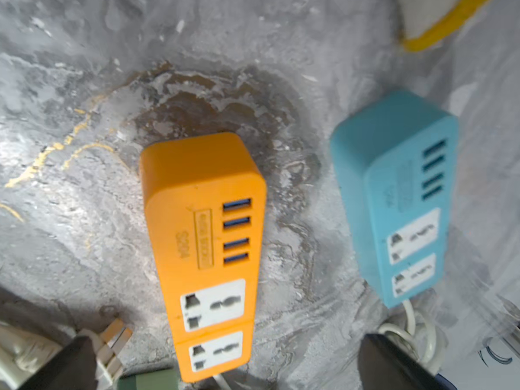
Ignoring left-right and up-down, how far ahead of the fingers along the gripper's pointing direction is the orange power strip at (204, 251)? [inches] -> 1.6 in
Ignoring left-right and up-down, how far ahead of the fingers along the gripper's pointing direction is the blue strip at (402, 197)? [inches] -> 2.8 in
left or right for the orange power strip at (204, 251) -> left
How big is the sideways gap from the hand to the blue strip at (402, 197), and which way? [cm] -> 8.8 cm to the right
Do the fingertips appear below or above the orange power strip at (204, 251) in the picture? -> below
